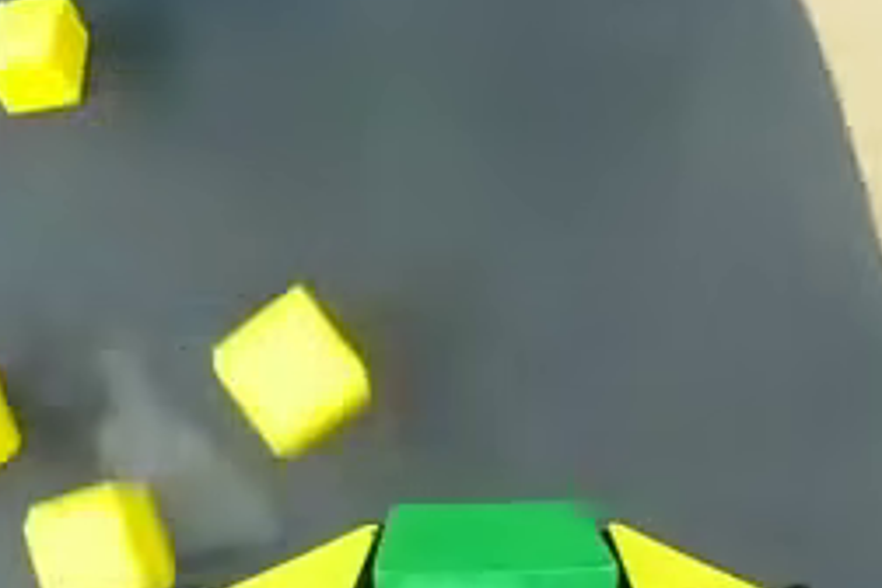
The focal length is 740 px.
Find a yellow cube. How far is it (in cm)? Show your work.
Pixel: (292, 372)
Edges: (252, 320), (332, 426)
Apparent span = √((332 − 252)² + (426 − 320)²) = 133 px
Real span ≈ 3.5 cm
Distance = focal length × real span / apparent span = 740 × 3.5 / 133 = 19.5 cm
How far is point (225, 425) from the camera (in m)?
0.20
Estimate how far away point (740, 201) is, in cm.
24.1
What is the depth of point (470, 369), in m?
0.22
